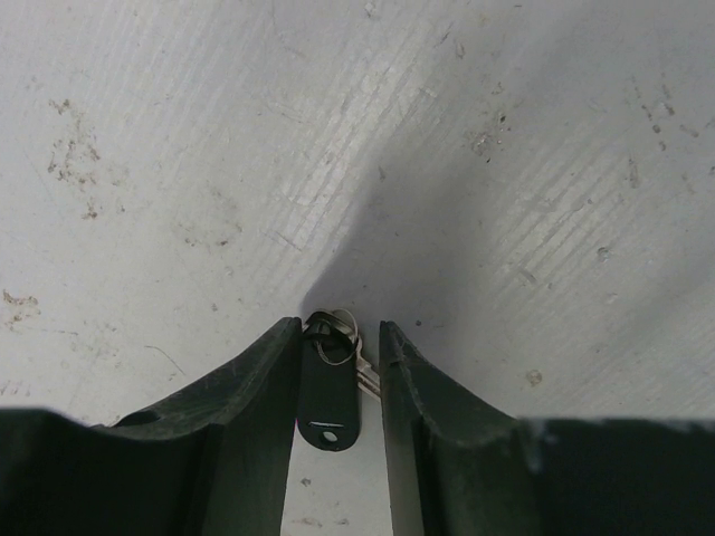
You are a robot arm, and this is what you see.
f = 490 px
straight-line distance the point at (276, 112) to the point at (527, 116) (centimetres): 6.8
sensor-to-point at (276, 112) distance (centimetres): 13.6
estimated depth of the point at (527, 116) (centimetres): 12.4
sensor-to-point at (371, 80) distance (centimetres): 12.8
the point at (340, 82) to the point at (371, 80) dist (centimetres): 0.9
the point at (340, 82) depth (from camera) (centimetres): 13.0
